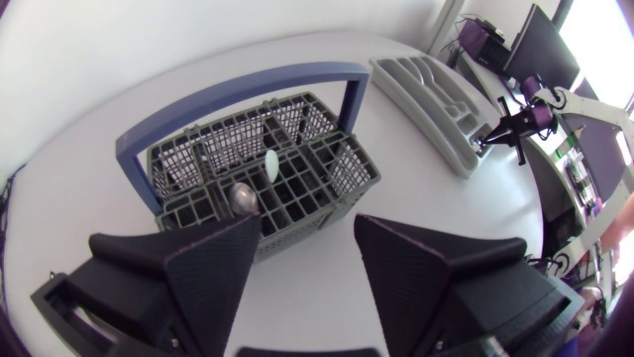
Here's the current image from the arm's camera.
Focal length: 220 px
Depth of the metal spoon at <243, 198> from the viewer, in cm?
17.2 centimeters
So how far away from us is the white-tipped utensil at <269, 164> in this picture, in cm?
18.6 centimeters
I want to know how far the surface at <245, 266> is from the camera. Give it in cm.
8.6 centimeters
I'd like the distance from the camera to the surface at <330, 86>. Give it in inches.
19.3 inches
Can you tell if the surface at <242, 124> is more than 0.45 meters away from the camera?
no
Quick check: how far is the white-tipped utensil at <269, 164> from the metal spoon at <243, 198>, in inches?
1.4 inches
